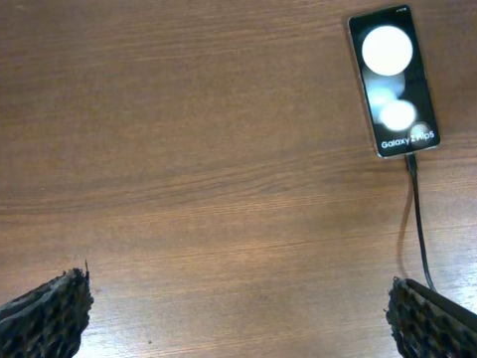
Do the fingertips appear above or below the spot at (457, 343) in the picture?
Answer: above
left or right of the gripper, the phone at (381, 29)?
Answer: right
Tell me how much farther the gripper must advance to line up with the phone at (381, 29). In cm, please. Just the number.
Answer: 33.8
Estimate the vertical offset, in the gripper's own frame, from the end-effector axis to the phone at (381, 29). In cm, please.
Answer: up by 6.6
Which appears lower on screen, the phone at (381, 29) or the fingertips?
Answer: the fingertips
